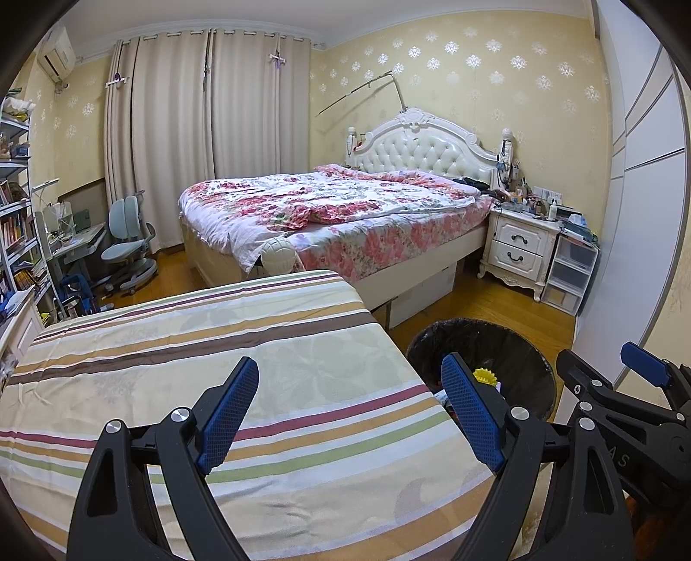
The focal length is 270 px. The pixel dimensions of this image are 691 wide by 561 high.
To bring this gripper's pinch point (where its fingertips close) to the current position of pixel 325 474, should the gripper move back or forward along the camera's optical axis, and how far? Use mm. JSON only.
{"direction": "forward", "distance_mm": 46}

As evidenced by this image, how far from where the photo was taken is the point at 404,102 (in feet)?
7.08

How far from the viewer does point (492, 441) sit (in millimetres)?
61

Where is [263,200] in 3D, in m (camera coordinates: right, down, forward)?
(-0.417, -0.440, 1.195)

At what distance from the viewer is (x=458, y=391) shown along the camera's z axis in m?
0.09

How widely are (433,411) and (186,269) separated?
7.878ft

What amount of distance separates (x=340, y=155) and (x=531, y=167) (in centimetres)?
223.2

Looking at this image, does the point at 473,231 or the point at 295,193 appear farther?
the point at 473,231

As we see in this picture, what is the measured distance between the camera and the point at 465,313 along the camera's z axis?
145.6 cm

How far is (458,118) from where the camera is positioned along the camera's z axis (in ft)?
6.07

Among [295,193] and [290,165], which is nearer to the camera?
[295,193]

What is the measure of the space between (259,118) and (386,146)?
148.2 centimetres

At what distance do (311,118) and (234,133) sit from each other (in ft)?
3.59

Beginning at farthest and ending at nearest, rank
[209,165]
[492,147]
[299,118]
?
[299,118]
[209,165]
[492,147]

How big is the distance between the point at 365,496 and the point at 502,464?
0.518 feet

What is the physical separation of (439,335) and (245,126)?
9.848 feet

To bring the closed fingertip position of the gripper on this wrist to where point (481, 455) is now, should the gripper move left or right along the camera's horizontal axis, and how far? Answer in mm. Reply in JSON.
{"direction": "right", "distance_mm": 42}

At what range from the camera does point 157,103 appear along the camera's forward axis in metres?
1.60

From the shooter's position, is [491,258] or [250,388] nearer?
[250,388]

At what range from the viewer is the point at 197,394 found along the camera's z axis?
9.41 inches

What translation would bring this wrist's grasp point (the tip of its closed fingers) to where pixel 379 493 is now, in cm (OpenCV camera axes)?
(2.4, 12.4, 3.0)

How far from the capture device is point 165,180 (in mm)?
2031

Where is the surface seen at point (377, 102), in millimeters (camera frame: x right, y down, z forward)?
(313, -2052, 2365)

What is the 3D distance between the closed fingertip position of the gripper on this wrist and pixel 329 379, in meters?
0.16

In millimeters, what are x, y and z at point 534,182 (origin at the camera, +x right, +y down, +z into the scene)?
(1475, -856, 1602)

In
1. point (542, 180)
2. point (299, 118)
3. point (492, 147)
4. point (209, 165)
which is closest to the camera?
point (542, 180)

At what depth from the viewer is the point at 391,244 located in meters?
1.00
